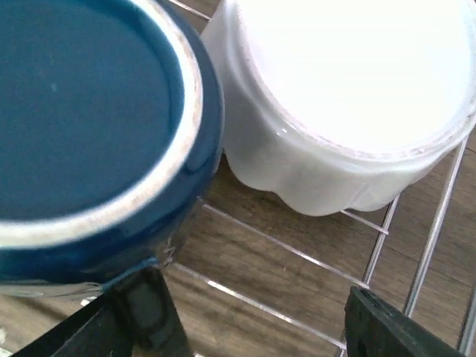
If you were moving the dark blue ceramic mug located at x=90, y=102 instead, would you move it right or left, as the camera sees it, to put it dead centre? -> right
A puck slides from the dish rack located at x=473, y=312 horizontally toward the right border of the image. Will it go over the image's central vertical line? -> no
